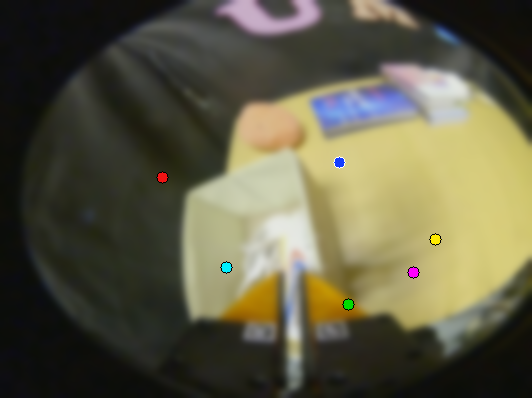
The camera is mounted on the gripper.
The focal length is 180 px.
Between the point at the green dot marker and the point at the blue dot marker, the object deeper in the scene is the point at the blue dot marker.
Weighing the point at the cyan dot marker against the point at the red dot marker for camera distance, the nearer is the point at the cyan dot marker.
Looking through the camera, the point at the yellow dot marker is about 7.7 inches away.
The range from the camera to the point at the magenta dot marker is 7.8 inches.
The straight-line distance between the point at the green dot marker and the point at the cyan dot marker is 10.1 inches.
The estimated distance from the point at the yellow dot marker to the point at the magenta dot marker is 3.0 inches.
